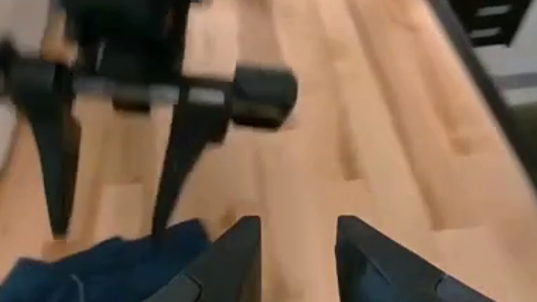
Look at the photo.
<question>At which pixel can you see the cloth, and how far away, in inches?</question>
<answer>77,290, 11.5 inches</answer>
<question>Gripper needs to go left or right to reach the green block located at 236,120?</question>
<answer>green block not found</answer>
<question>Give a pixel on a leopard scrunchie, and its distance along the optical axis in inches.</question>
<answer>not in this picture</answer>
